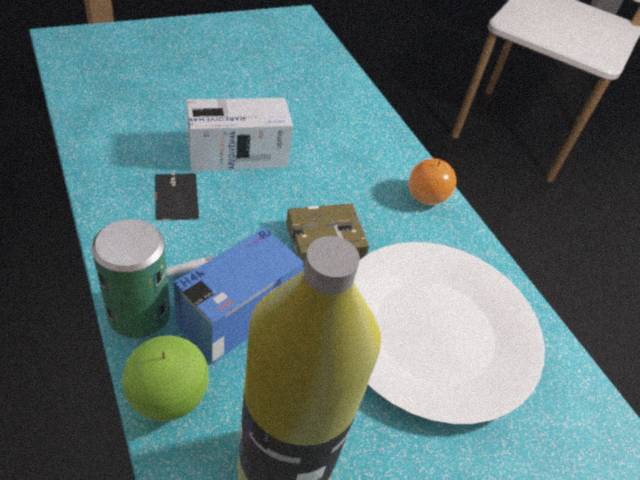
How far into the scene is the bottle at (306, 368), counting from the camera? approx. 35.7 cm
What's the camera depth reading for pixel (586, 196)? approx. 213.5 cm
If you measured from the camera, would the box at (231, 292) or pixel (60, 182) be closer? the box at (231, 292)
